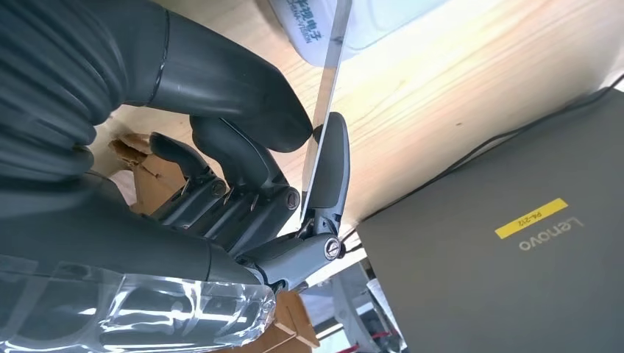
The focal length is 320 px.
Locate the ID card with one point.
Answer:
[324,109]

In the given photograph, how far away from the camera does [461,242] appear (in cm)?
35.1

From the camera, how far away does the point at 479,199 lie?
0.37 m

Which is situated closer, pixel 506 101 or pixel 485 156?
pixel 506 101

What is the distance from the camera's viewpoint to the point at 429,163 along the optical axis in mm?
374

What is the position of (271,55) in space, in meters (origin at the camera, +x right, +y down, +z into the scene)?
(-0.024, -0.077, 0.196)

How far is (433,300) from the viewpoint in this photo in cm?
33.3

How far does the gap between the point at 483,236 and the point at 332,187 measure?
27.9cm

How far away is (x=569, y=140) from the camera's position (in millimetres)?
354

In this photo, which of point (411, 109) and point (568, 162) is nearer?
point (411, 109)

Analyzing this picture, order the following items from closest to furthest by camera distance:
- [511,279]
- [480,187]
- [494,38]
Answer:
[494,38]
[511,279]
[480,187]

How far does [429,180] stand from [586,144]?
0.17 meters

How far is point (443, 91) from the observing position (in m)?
0.27

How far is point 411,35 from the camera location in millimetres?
213

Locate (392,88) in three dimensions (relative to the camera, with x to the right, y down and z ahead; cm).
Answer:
(6.4, -7.2, 24.8)

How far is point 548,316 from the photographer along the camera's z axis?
0.901ft

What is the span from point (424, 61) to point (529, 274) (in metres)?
0.23

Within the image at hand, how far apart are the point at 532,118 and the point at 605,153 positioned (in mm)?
79
